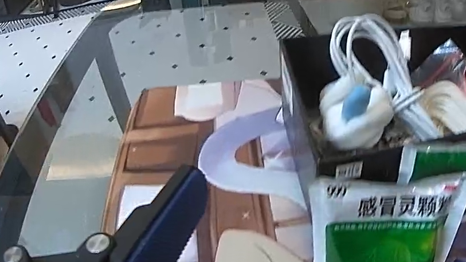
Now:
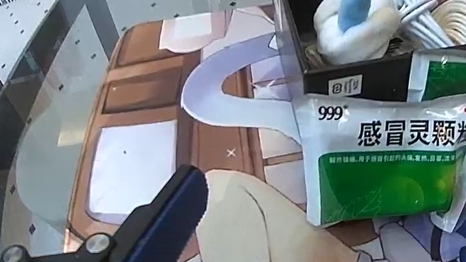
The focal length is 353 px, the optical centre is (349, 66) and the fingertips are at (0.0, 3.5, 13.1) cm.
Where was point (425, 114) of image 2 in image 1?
[412, 192]
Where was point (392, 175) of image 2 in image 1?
[384, 239]
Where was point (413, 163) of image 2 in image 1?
[402, 229]
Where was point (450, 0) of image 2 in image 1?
[438, 83]
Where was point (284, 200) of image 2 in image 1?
[293, 256]
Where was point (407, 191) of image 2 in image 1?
[396, 252]
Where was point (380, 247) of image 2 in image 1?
out of view
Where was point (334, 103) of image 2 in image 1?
[339, 183]
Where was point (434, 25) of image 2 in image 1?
[422, 113]
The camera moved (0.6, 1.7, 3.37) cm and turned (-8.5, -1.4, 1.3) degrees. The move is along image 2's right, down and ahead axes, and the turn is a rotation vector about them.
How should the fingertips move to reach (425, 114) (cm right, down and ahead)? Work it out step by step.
Same point in image 1: (412, 192)
Lens distortion: too large to triangulate
Estimated depth ≈ 13.6 cm
Right of the camera = (x - centre x) × depth / focal length = (425 - 349) × 13.6 / 353 = 2.9 cm
Down from the camera = (y - centre y) × depth / focal length = (114 - 66) × 13.6 / 353 = 1.8 cm
Offset = (right, down, depth) - fingertips = (2.9, 1.8, 13.6) - (0.0, 3.5, 13.1) = (2.9, -1.7, 0.5) cm
Between the fingers? maybe
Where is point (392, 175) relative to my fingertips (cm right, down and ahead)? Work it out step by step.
Same point in image 1: (384, 239)
Lens distortion: too large to triangulate
Estimated depth ≈ 13.7 cm
Right of the camera ≈ 1.7 cm
Down from the camera ≈ 4.4 cm
Offset = (right, down, depth) - fingertips = (1.7, 4.4, 13.7) - (0.0, 3.5, 13.1) = (1.7, 0.9, 0.6) cm
Between the fingers? maybe
